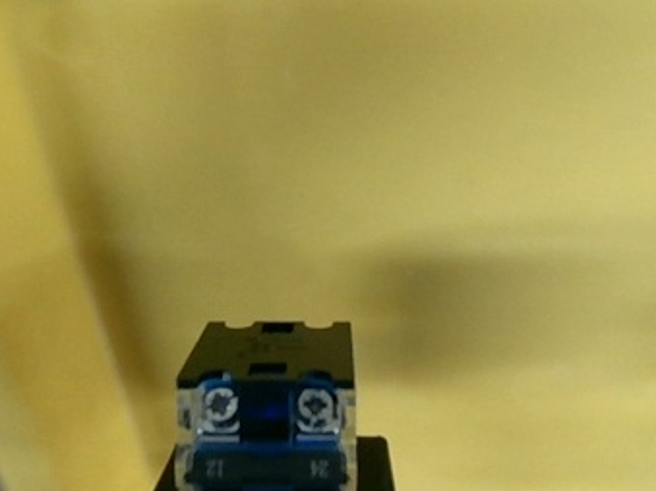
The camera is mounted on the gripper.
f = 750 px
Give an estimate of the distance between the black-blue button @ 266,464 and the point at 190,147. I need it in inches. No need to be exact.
3
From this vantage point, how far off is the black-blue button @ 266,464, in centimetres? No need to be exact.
12
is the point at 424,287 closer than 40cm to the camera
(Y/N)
Y
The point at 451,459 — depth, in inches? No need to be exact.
8
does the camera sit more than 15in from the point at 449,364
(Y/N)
N
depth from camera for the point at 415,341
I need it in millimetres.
189
